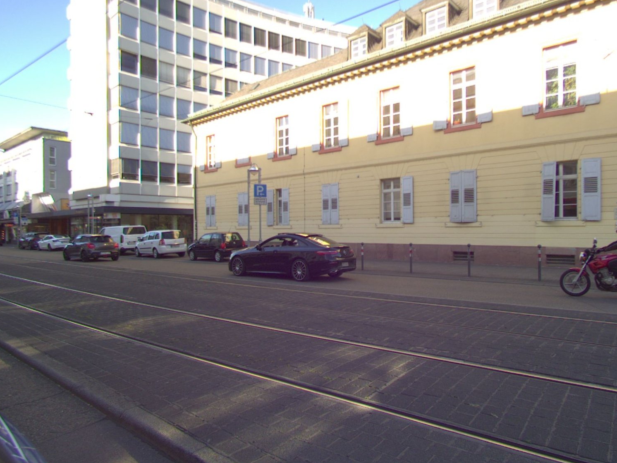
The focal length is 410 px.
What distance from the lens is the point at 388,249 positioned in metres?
18.6

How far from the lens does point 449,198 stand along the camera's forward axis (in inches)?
653

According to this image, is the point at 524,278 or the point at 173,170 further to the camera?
the point at 173,170

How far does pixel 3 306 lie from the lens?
849cm

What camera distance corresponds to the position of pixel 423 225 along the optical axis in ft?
57.0

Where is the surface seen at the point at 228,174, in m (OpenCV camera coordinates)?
(-5.11, -3.54, 26.80)

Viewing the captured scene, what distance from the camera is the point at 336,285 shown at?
11.6 meters

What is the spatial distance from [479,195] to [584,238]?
12.7 ft

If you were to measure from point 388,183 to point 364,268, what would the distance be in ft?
27.0

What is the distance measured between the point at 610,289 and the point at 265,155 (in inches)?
750

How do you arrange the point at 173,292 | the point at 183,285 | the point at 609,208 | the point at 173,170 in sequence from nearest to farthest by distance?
the point at 173,292
the point at 183,285
the point at 609,208
the point at 173,170

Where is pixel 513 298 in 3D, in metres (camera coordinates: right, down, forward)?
(4.42, 1.39, 8.62)

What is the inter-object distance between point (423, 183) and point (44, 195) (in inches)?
2036

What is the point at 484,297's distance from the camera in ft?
28.8

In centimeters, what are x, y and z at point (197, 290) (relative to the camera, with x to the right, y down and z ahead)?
(-272, 141, 1042)

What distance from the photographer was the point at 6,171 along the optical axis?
211 ft

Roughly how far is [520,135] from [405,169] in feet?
15.9

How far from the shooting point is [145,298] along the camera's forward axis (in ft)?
29.7

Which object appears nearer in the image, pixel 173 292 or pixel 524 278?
pixel 173 292

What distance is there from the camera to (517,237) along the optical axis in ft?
48.5

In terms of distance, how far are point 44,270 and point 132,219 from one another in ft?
97.7

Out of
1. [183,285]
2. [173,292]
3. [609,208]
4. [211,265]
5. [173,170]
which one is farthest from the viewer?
[173,170]

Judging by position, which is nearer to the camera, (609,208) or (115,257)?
(609,208)
